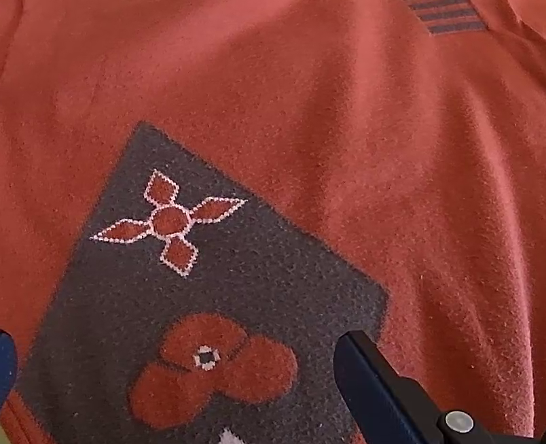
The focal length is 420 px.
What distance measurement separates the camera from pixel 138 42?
248 mm

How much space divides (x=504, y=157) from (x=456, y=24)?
5.88 inches

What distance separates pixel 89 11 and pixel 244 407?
0.28 m

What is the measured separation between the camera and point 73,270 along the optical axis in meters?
0.18

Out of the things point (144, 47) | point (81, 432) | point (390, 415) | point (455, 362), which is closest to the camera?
point (390, 415)

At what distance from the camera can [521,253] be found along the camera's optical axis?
9.26 inches

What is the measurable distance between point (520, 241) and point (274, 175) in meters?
0.17

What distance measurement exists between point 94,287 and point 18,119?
4.79 inches

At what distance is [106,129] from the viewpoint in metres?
0.22

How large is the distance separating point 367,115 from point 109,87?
16.5 cm

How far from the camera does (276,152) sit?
23.8cm

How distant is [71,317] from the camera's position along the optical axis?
0.17m

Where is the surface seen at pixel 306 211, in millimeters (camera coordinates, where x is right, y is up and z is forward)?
(18, 6, 221)

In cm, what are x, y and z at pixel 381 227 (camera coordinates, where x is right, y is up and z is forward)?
(6.0, -0.3, 22.4)

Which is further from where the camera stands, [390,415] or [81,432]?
[81,432]

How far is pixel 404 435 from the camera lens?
0.08 meters

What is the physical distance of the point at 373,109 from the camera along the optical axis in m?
0.27

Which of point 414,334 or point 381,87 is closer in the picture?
point 414,334

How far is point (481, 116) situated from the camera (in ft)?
0.93

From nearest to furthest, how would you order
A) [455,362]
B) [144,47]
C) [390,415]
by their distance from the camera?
[390,415]
[455,362]
[144,47]

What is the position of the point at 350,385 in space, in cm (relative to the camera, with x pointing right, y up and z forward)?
(2.2, -4.3, 10.5)

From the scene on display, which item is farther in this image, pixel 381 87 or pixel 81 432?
pixel 381 87

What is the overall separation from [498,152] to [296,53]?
16.2 cm
